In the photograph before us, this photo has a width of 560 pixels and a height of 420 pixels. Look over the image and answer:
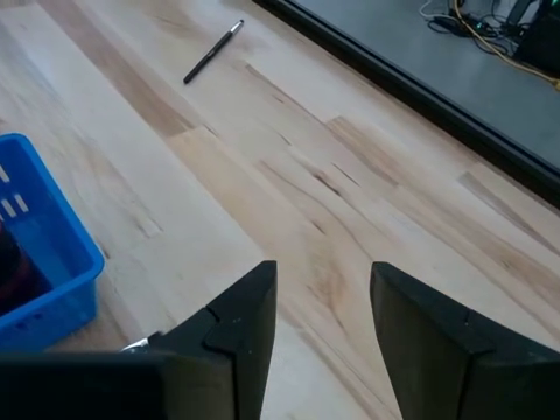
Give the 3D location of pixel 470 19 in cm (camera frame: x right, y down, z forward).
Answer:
(132.3, -132.2, 258.4)

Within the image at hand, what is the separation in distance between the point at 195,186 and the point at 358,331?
0.155 m

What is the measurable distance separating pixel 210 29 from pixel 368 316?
0.364 m

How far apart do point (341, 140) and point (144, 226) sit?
182 millimetres

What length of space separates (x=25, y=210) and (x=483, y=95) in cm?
229.5

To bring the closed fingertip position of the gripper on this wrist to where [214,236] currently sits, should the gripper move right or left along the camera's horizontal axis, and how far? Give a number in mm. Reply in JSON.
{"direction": "left", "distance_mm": 58}

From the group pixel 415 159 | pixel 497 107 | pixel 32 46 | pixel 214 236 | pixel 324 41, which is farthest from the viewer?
pixel 497 107

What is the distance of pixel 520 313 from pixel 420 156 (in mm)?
151

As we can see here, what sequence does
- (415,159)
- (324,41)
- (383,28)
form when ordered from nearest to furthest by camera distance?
(415,159) → (324,41) → (383,28)

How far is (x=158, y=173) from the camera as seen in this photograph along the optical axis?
290mm

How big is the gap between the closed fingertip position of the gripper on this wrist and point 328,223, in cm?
17.1

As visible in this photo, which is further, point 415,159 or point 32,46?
point 32,46

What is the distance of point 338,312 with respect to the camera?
0.235 meters

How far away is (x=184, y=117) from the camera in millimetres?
334

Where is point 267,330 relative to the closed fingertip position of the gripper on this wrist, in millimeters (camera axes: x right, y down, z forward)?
(-16, 9, -21)

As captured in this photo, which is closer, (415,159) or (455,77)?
(415,159)

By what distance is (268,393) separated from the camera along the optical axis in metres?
0.201

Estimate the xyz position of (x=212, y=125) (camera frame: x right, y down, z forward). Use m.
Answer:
(-0.058, -0.073, 0.331)

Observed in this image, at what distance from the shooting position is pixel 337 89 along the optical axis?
38.9 centimetres

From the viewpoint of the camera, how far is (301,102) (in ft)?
1.209

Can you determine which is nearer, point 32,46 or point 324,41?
point 32,46

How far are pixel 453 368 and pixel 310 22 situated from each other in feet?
1.487

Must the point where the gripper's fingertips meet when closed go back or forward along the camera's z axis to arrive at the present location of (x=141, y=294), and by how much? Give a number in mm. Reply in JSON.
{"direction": "forward", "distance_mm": 120}

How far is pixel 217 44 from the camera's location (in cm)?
40.9

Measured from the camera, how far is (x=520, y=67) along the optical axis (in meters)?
2.290

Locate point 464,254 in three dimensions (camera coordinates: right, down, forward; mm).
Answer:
(136, 33, 273)

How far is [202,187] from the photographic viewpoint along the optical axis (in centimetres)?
28.6
